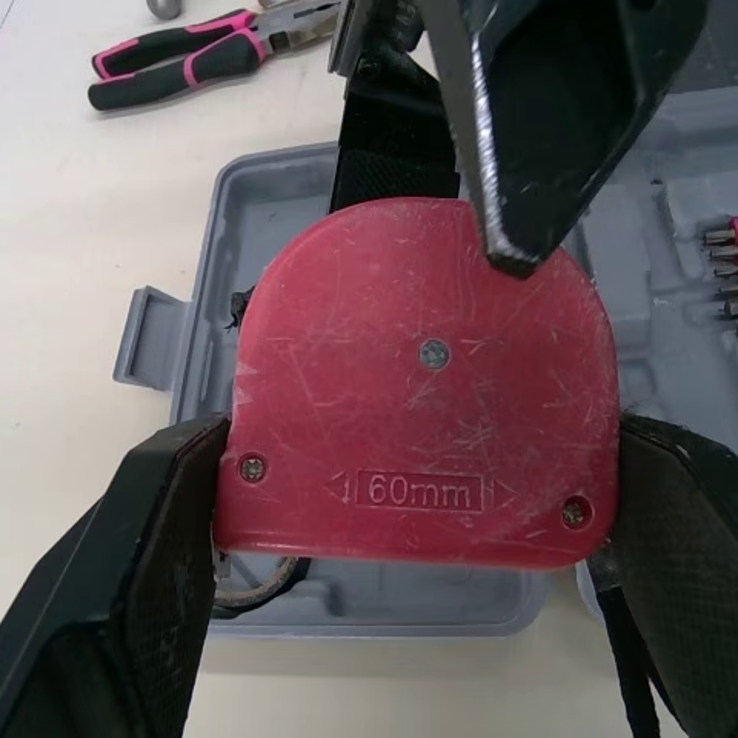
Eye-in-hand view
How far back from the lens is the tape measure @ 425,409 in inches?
approximately 3.4 inches
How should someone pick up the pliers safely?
Hold them by the padded handles and keep fingers clear of the jaws.
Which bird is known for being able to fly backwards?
The hummingbird
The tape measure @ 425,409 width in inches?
approximately 2.2 inches
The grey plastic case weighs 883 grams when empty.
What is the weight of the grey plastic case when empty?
It weighs 883 grams when empty.
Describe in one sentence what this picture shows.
A gripper holds a scratched red tape measure above an open grey plastic tool case on a pale table, with pliers lying nearby.
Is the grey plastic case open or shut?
The grey plastic case is open.
